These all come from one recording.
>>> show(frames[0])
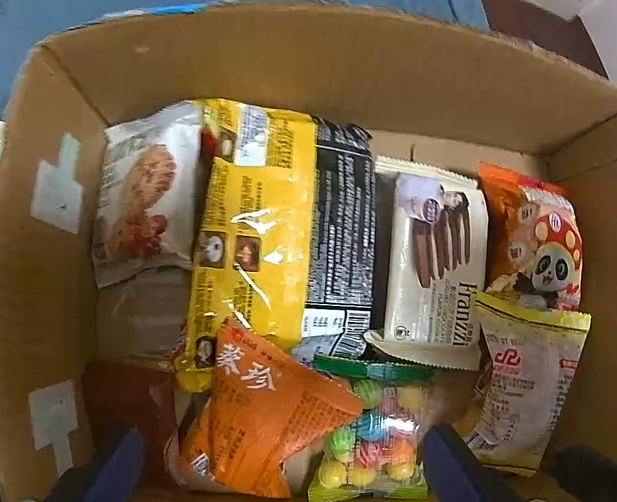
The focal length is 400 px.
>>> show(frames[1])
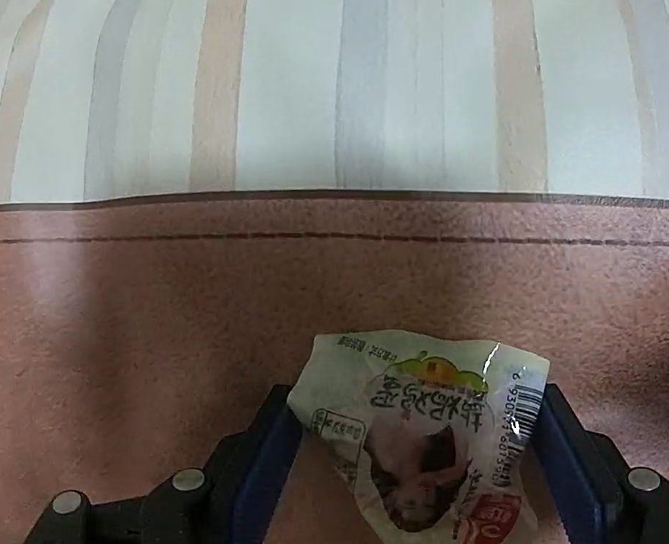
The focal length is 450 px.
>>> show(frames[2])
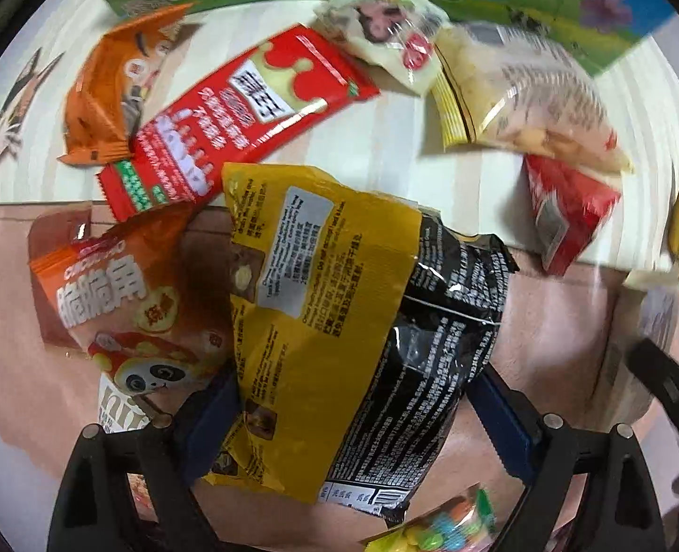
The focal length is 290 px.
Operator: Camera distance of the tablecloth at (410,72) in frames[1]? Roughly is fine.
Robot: 11 centimeters
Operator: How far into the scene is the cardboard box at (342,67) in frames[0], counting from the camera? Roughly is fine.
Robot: 18 centimeters
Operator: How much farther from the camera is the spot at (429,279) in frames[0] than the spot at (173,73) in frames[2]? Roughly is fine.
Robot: 10 centimeters
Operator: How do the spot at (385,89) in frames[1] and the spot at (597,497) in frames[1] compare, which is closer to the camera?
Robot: the spot at (597,497) in frames[1]
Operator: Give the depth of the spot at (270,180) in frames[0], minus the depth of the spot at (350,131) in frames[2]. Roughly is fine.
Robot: 8 centimeters
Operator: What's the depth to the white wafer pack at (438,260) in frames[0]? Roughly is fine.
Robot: 20 centimeters
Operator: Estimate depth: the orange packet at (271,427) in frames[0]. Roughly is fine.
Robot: 16 centimeters
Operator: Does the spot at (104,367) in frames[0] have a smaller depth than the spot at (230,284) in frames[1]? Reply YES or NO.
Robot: NO
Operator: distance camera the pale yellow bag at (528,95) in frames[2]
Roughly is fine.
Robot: 9 centimeters
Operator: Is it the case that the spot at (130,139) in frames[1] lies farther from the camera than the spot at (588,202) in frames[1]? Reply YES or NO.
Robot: YES
